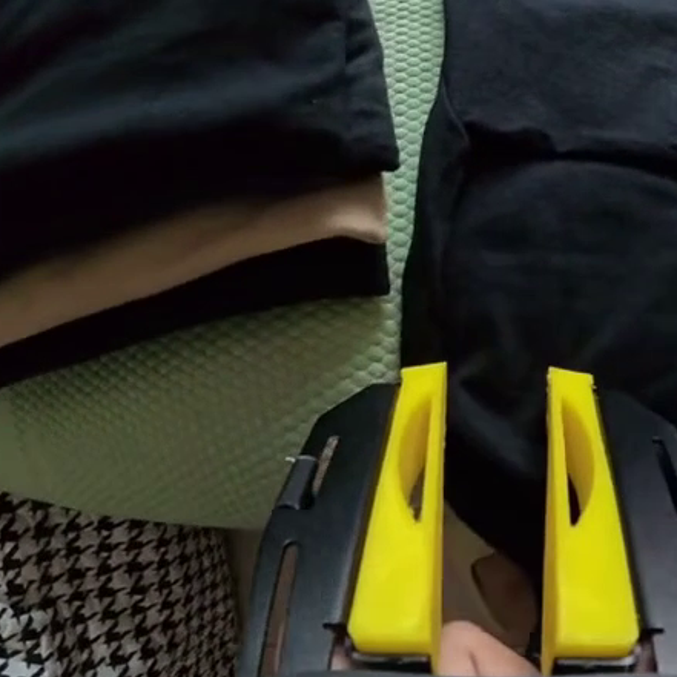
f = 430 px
Input: what is distance of the surface at (229, 201) to the camera
(Unit: inches)
Output: 7
Input: checking depth order, the surface at (126, 292) or the surface at (180, 372) nearer the camera?
Output: surface at (126, 292)
Input: Which is farther from the spot the photo was taken from, the surface at (648, 244) or the surface at (476, 99)?
Output: surface at (476, 99)
Input: Not the pixel distance, the real one: how far is the surface at (340, 226) from the surface at (648, 244), in inches?
Output: 6
Input: Is the surface at (249, 188) at less than 4 inches from the camera? Yes or no?
Output: No.
